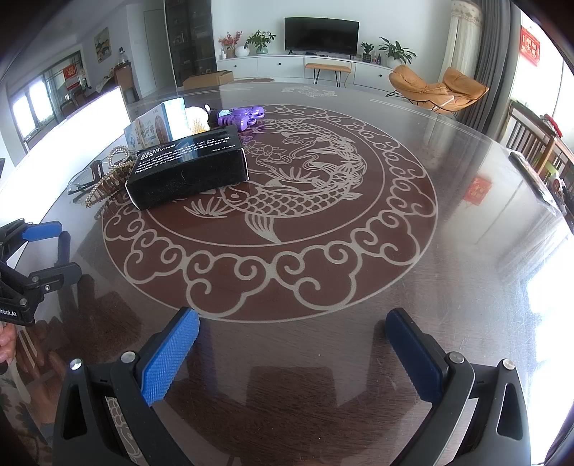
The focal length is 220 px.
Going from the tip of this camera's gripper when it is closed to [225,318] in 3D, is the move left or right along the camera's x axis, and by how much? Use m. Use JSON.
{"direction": "left", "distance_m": 0.041}

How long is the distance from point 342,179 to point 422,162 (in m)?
0.135

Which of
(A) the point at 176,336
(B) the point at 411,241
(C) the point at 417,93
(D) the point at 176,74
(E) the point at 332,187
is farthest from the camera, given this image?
(D) the point at 176,74

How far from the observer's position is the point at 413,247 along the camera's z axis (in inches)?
6.34

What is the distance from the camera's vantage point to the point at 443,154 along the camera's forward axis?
0.265 m

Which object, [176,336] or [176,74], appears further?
[176,74]

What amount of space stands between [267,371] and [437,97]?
202.8 centimetres

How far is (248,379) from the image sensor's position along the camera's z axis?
10.8 cm

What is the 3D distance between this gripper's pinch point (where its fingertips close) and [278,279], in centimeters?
2.2

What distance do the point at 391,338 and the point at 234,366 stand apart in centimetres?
9.1

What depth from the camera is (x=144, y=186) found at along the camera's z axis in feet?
0.551

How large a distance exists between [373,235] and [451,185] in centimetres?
15.9

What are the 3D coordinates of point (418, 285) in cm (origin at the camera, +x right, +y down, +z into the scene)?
(9.4, 3.0, 14.1)

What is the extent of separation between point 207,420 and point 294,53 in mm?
3114

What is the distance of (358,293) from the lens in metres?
0.139

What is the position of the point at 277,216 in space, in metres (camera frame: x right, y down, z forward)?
(-0.010, -0.022, 0.179)

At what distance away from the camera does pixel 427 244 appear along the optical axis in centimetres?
16.3

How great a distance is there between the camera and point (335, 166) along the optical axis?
22.3 centimetres

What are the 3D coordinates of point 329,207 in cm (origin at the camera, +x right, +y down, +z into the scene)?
(3.3, -3.1, 18.6)

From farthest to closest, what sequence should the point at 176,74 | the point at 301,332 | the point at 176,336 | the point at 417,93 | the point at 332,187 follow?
the point at 176,74 > the point at 417,93 > the point at 332,187 > the point at 301,332 > the point at 176,336

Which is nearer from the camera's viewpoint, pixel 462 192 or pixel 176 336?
pixel 176 336

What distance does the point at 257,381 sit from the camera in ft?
0.351

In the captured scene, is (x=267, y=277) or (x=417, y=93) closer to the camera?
(x=267, y=277)

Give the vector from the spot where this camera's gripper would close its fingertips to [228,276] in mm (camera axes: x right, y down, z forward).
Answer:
(-43, -14, 17)

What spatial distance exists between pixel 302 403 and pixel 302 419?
11mm

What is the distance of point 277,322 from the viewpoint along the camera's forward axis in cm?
12.9

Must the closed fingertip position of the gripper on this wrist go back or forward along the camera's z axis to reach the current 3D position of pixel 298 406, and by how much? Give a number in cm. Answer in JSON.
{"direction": "back", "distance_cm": 3.1}
